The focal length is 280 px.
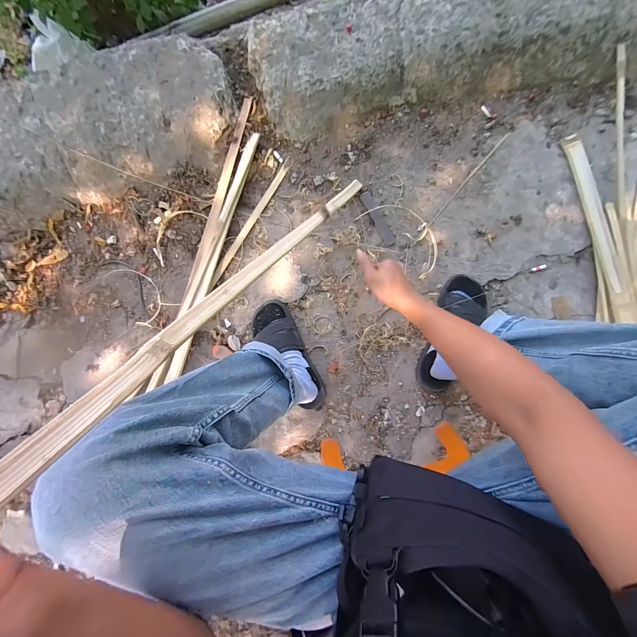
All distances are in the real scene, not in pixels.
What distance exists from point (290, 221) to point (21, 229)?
2.300 ft

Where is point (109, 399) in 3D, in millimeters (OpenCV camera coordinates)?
(-172, 67, 232)

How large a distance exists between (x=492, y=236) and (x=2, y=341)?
4.207 ft

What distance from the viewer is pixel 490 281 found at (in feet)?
2.310

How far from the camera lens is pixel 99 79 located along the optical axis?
66.2cm

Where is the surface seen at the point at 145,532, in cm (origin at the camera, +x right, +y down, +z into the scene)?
(-14.6, 18.0, 23.8)

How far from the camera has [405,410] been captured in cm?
69.7

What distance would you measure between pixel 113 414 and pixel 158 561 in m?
0.149

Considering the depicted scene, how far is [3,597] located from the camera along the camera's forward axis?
0.479 ft

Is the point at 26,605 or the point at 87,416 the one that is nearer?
the point at 26,605

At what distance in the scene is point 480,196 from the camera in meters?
0.707

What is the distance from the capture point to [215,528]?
0.266m

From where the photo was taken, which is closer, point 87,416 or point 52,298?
point 87,416

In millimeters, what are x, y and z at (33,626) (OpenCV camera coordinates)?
(-154, 166, 152)

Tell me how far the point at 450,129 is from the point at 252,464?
862 mm

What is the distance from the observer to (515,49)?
64.8cm

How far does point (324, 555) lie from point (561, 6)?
1.131 meters

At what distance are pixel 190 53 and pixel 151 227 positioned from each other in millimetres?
420

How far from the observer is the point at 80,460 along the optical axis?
0.804 ft

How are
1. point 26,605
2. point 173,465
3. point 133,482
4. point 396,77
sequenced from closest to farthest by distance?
point 26,605, point 133,482, point 173,465, point 396,77

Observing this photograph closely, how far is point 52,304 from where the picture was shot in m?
0.761

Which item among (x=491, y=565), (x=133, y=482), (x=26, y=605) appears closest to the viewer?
(x=26, y=605)

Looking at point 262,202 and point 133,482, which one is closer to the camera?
point 133,482
